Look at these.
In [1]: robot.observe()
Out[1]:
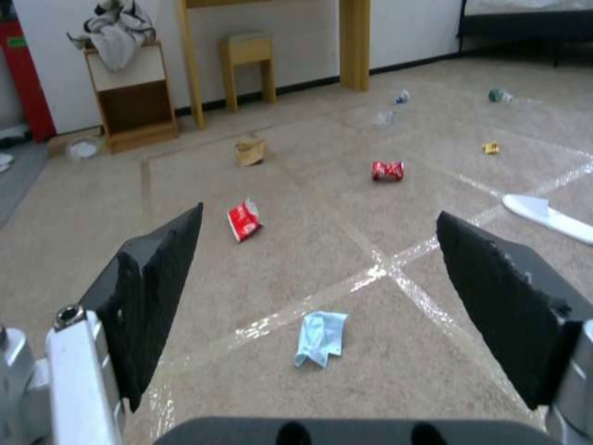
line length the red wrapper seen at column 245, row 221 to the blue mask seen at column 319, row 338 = 47.4 centimeters
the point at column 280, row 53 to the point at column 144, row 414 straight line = 241.3 centimeters
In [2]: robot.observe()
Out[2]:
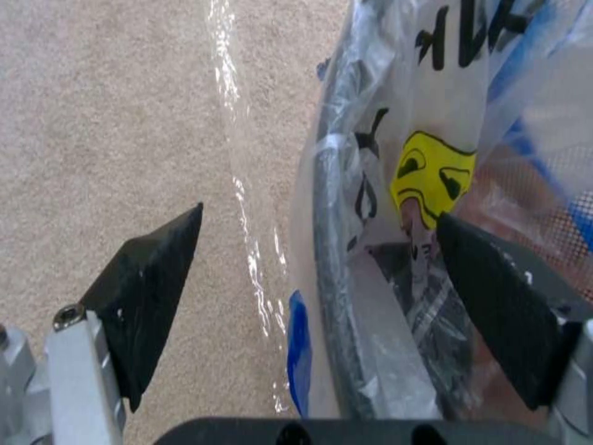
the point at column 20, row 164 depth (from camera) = 36.6 centimeters
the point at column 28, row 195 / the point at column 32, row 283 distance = 8.3 centimeters
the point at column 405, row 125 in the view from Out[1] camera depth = 176.7 centimeters
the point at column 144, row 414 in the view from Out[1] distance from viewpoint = 57.9 centimeters
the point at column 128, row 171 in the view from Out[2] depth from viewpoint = 37.2 centimeters
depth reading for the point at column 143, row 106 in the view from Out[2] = 39.7 centimeters
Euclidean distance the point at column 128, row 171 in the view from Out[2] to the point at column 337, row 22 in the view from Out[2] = 34.3 centimeters
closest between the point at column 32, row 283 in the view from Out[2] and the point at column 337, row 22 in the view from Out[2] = the point at column 32, row 283 in the view from Out[2]
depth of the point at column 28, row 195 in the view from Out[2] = 35.7 centimeters
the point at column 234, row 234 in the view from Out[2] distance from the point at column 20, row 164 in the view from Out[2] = 27.2 centimeters
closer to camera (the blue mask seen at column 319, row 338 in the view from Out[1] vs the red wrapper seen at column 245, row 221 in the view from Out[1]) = the blue mask
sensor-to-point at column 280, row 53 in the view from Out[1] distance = 256.5 centimeters
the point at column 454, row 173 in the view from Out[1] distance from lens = 124.2 centimeters
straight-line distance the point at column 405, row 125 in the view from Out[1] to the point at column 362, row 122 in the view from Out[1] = 25.4 centimeters
